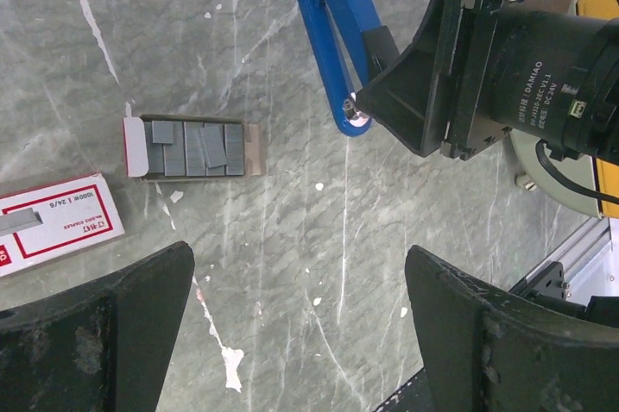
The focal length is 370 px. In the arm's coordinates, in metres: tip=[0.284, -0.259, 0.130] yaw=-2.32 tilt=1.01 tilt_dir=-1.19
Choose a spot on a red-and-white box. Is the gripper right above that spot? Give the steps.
Red-and-white box: at (34, 225)
Where the gripper would land: (202, 229)
Offset right in the image: about -0.092 m
Offset up in the image: about 0.006 m
Image right, in the arm's axes = (cos(yaw), sin(yaw)) = (cos(-2.32), sin(-2.32)) = (-0.681, -0.732)
Image up, in the arm's axes = (-sin(yaw), cos(yaw)) = (0.732, -0.681)
Move = offset right * image right + offset up * image up = -0.092 * (-0.681, -0.732) + 0.006 * (0.732, -0.681) = (0.067, 0.063) m
Goal = tip + move = (0.284, -0.259) + (0.067, 0.063) = (0.351, -0.196) m
Length of the move = sqrt(0.067^2 + 0.063^2) = 0.092 m
Lined up (within 0.02 m)? 0.092 >= 0.02, so no
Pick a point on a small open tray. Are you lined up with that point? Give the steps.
Small open tray: at (255, 151)
Where the gripper would land: (202, 229)
Offset right in the image: about 0.035 m
Offset up in the image: about 0.055 m
Image right, in the arm's axes = (cos(yaw), sin(yaw)) = (cos(-2.32), sin(-2.32)) = (-0.681, -0.732)
Image up, in the arm's axes = (-sin(yaw), cos(yaw)) = (0.732, -0.681)
Move = offset right * image right + offset up * image up = 0.035 * (-0.681, -0.732) + 0.055 * (0.732, -0.681) = (0.016, -0.063) m
Goal = tip + move = (0.284, -0.259) + (0.016, -0.063) = (0.300, -0.322) m
Length of the move = sqrt(0.016^2 + (-0.063)^2) = 0.065 m
Lined up (within 0.02 m)? 0.065 >= 0.02, so no
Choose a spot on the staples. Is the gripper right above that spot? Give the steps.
Staples: at (194, 147)
Where the gripper would land: (202, 229)
Offset right in the image: about -0.008 m
Offset up in the image: about 0.054 m
Image right, in the arm's axes = (cos(yaw), sin(yaw)) = (cos(-2.32), sin(-2.32)) = (-0.681, -0.732)
Image up, in the arm's axes = (-sin(yaw), cos(yaw)) = (0.732, -0.681)
Move = offset right * image right + offset up * image up = -0.008 * (-0.681, -0.732) + 0.054 * (0.732, -0.681) = (0.045, -0.031) m
Goal = tip + move = (0.284, -0.259) + (0.045, -0.031) = (0.329, -0.290) m
Length of the move = sqrt(0.045^2 + (-0.031)^2) = 0.055 m
Lined up (within 0.02 m)? 0.055 >= 0.02, so no
